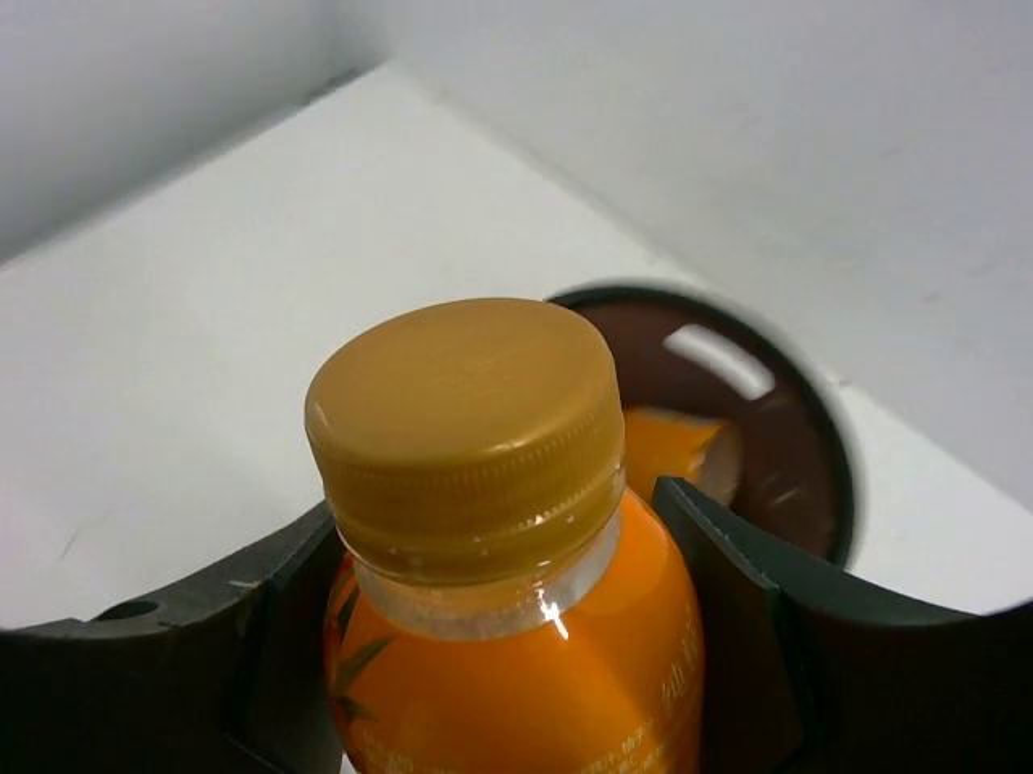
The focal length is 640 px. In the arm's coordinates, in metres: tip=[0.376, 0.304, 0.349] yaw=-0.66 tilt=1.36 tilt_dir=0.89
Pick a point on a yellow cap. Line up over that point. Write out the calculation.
Yellow cap: at (464, 423)
Going straight down, the gripper lands at: (515, 490)
Offset right in the image: about -0.014 m
Offset up in the image: about -0.019 m (measured parallel to the ground, though from here the point appears above the landing spot)
Image right, in the arm's axes = (cos(yaw), sin(yaw)) = (cos(-0.66), sin(-0.66)) = (0.790, -0.613)
Image up, in the arm's axes = (-sin(yaw), cos(yaw)) = (0.613, 0.790)
Move = offset right * image right + offset up * image up = -0.014 * (0.790, -0.613) + (-0.019) * (0.613, 0.790) = (-0.023, -0.006) m
New position = tip + move = (0.376, 0.304) + (-0.023, -0.006) = (0.353, 0.298) m
Length of the move = sqrt((-0.023)^2 + (-0.006)^2) = 0.024 m
Lined up already (within 0.02 m)? 0.024 >= 0.02, so no
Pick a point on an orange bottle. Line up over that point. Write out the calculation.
Orange bottle: at (510, 632)
Going straight down, the gripper lands at: (515, 490)
Offset right in the image: about -0.007 m
Offset up in the image: about -0.041 m
Image right, in the arm's axes = (cos(yaw), sin(yaw)) = (cos(-0.66), sin(-0.66)) = (0.790, -0.613)
Image up, in the arm's axes = (-sin(yaw), cos(yaw)) = (0.613, 0.790)
Move = offset right * image right + offset up * image up = -0.007 * (0.790, -0.613) + (-0.041) * (0.613, 0.790) = (-0.031, -0.028) m
New position = tip + move = (0.376, 0.304) + (-0.031, -0.028) = (0.345, 0.276) m
Length of the move = sqrt((-0.031)^2 + (-0.028)^2) = 0.042 m
Lined up already (within 0.02 m)? 0.042 >= 0.02, so no
